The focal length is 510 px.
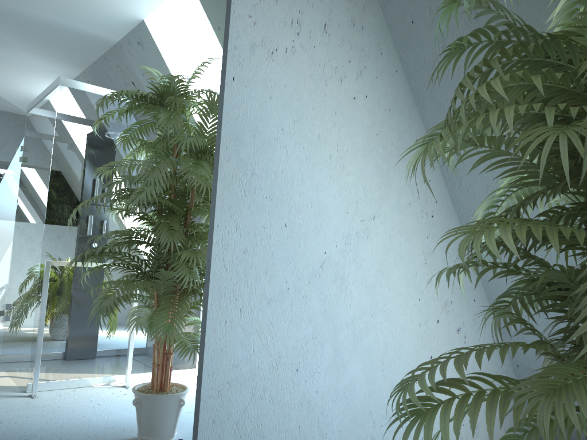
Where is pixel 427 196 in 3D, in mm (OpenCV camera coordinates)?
(610, -108, 2319)

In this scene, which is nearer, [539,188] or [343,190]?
[539,188]

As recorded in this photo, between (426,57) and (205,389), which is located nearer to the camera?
(205,389)

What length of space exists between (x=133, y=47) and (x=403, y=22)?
116cm

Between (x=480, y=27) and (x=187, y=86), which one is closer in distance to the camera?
(x=187, y=86)

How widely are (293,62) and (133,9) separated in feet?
1.93

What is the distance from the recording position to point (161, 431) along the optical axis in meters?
1.51

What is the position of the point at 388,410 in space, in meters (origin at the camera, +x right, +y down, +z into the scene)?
(0.40, 0.79, 2.12)

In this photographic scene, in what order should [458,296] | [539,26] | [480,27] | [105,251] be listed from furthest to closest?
1. [458,296]
2. [480,27]
3. [539,26]
4. [105,251]

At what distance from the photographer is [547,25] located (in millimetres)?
1750

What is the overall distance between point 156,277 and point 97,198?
0.29 meters

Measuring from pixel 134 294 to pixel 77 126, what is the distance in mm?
495

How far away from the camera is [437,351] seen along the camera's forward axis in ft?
7.66

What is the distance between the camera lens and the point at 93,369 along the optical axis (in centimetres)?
140

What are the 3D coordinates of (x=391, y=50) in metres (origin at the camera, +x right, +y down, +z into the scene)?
(0.42, -0.73, 2.19)

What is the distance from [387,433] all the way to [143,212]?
138 centimetres

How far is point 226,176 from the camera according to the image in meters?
1.66

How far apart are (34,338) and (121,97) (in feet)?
2.29

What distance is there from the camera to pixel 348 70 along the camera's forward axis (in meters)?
2.02

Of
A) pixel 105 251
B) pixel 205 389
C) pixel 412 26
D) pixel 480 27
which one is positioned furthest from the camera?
pixel 412 26

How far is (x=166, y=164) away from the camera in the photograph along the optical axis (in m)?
1.54

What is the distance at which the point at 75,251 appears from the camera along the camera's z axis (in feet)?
4.51

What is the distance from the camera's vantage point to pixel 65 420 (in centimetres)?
135
